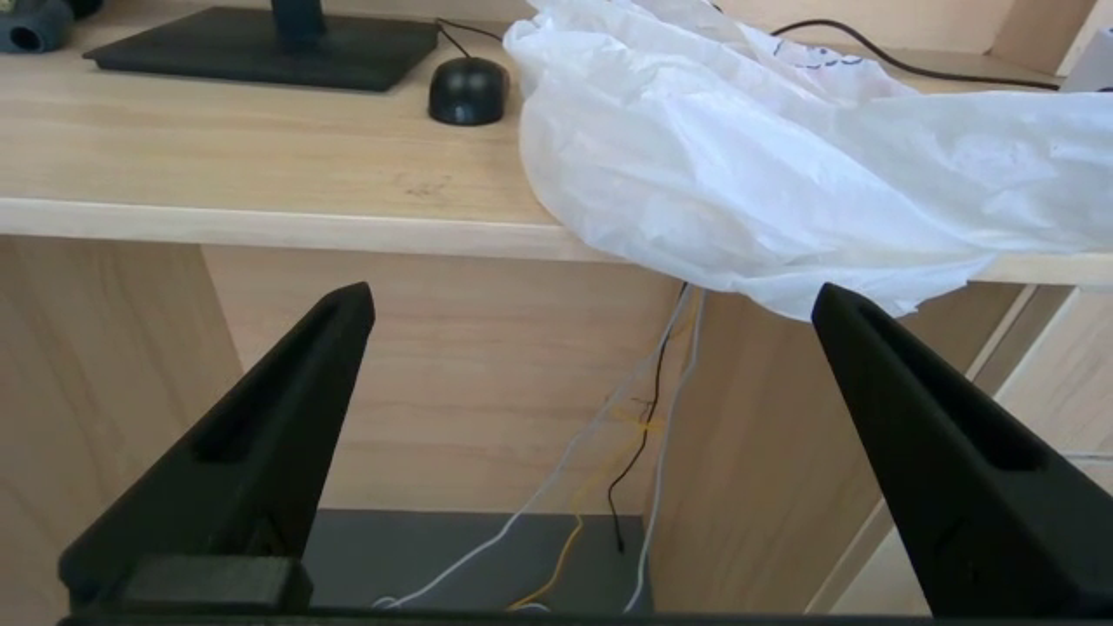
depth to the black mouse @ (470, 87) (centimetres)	36.2
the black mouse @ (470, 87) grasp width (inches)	2.0
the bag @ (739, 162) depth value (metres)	0.209
